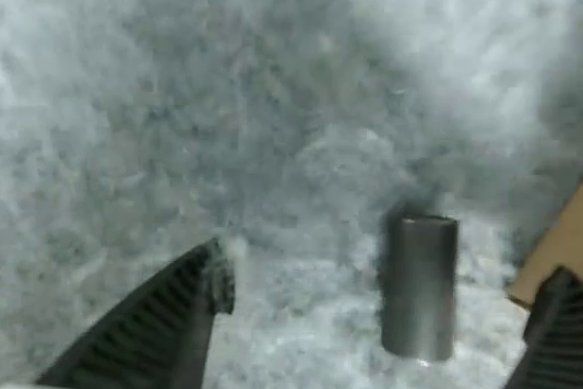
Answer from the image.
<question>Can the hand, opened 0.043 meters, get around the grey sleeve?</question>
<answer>Yes</answer>
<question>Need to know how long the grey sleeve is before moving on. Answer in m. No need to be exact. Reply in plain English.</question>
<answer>It's about 0.04 meters long.</answer>
